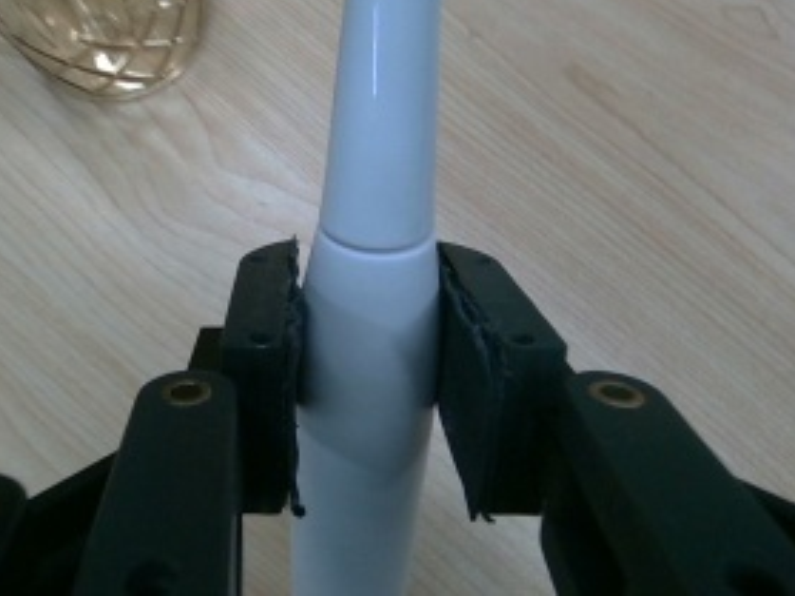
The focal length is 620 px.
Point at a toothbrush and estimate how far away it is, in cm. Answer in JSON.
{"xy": [371, 283], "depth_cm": 8.6}
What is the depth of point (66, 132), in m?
0.22
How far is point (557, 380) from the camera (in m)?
0.07
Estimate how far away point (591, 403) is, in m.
0.07
